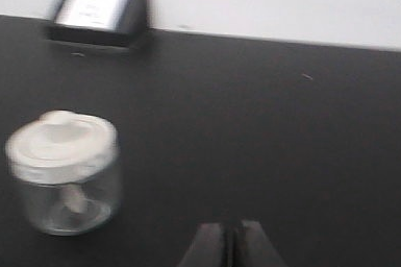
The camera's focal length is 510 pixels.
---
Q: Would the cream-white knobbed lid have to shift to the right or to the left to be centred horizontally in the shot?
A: right
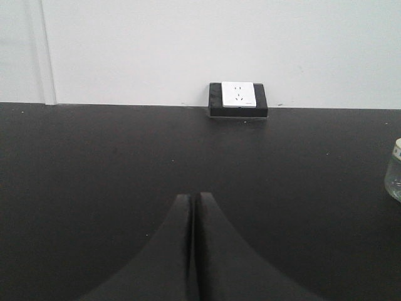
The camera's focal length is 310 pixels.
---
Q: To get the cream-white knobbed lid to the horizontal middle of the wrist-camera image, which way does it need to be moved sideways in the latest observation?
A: left
